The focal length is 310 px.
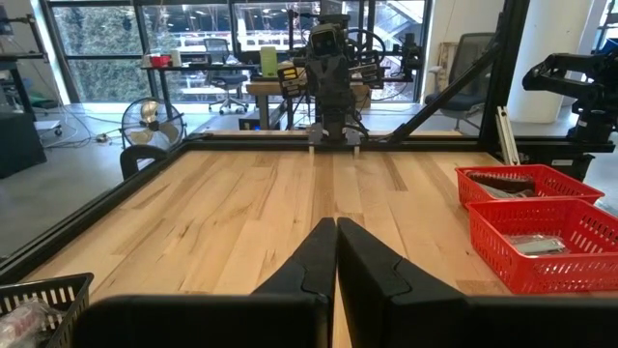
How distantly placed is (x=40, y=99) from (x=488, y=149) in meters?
5.442

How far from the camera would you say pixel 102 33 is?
4190 mm

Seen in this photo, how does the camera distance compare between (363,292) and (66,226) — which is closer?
(363,292)

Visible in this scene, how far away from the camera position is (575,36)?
10.943ft

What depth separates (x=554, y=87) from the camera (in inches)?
31.16

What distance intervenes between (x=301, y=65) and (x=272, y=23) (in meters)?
3.810

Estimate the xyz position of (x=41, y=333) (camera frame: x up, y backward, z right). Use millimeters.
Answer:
(-133, -264, -230)

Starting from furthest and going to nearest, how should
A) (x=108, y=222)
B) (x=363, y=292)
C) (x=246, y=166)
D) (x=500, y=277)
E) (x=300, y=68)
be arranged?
(x=246, y=166) → (x=300, y=68) → (x=108, y=222) → (x=500, y=277) → (x=363, y=292)

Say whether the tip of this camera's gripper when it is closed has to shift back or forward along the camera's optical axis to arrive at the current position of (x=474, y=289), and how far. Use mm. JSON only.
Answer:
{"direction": "forward", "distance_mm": 223}

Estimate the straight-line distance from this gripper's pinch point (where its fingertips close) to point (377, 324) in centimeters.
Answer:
4.7

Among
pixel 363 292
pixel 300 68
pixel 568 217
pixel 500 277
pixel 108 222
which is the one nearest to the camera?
pixel 363 292

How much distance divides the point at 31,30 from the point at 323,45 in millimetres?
5163

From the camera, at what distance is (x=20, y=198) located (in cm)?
243.8

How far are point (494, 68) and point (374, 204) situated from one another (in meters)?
0.435

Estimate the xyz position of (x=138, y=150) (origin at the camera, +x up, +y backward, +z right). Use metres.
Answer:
(0.057, -0.663, -0.368)

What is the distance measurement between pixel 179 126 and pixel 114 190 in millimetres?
3052

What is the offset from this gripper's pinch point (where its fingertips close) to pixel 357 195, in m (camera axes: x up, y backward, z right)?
(-0.013, -0.432, 0.070)

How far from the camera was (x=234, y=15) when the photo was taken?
13.017 ft

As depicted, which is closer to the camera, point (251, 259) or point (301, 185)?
point (251, 259)

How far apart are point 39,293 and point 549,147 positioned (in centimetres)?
93.7

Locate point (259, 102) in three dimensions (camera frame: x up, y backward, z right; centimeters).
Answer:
(50.8, -213.9, -35.5)

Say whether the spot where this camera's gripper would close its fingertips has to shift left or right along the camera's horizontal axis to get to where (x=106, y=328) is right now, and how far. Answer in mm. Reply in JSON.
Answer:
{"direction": "left", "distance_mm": 33}

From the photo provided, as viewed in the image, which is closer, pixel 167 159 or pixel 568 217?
pixel 568 217

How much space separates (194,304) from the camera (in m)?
0.034

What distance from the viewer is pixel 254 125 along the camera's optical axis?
2.682 meters

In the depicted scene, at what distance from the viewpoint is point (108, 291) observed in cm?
33.9

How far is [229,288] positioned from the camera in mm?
341
